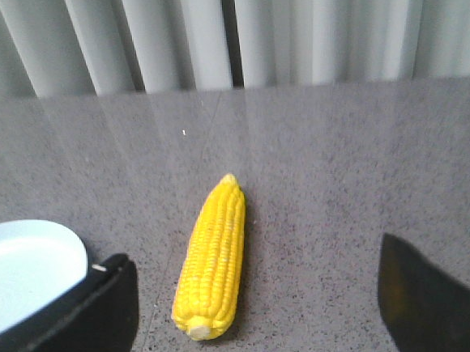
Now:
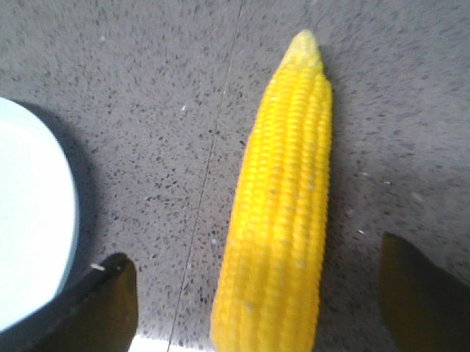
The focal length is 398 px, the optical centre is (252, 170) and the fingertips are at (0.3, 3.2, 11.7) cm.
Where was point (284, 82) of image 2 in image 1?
[217, 190]
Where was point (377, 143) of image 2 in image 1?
[275, 226]
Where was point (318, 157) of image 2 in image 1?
[235, 218]
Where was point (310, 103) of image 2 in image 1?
[231, 197]
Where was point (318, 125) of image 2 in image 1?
[235, 206]
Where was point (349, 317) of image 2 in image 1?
[263, 315]
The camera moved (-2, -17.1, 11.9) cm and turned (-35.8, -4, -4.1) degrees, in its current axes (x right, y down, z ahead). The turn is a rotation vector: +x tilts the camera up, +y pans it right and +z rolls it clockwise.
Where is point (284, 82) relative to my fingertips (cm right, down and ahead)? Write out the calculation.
Same point in image 1: (217, 190)
Lens distortion: small
Corrected for the turn = (217, 190) rotated by (35.8, 4, 4.1) degrees = (251, -89)
Shift in y = -89 - 82 = -171 px
Pixels from centre = -89 - 170 = -259 px
Depth = (focal length × move down - pixels from centre × move ahead) / shift = (398 × (-17.1) - (-259) × 11.9) / (-171) = (-6805.8 - (-3082.1)) / (-171) = -3723.7 / (-171) = 21.8 cm
Right of the camera = (x - centre x) × depth / focal length = (284 - 252) × 21.8 / 398 = 1.8 cm
Down from the camera = (y - centre y) × depth / focal length = (82 - 170) × 21.8 / 398 = -4.8 cm
From the fingertips = (right, down, depth) - fingertips = (1.8, -4.8, 21.8) - (0.3, 3.2, 11.7) = (1.5, -8.0, 10.1) cm
Between the fingers? no
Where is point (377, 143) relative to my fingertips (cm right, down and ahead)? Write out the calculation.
Same point in image 1: (275, 226)
Lens distortion: small
Corrected for the turn = (275, 226) rotated by (35.8, 4, 4.1) degrees = (314, -37)
Shift in y = -37 - 143 = -180 px
Pixels from centre = -37 - 170 = -207 px
Depth = (focal length × move down - pixels from centre × move ahead) / shift = (398 × (-17.1) - (-207) × 11.9) / (-180) = (-6805.8 - (-2463.3)) / (-180) = -4342.5 / (-180) = 24.1 cm
Right of the camera = (x - centre x) × depth / focal length = (377 - 252) × 24.1 / 398 = 7.6 cm
Down from the camera = (y - centre y) × depth / focal length = (143 - 170) × 24.1 / 398 = -1.6 cm
From the fingertips = (right, down, depth) - fingertips = (7.6, -1.6, 24.1) - (0.3, 3.2, 11.7) = (7.3, -4.8, 12.4) cm
Between the fingers? no
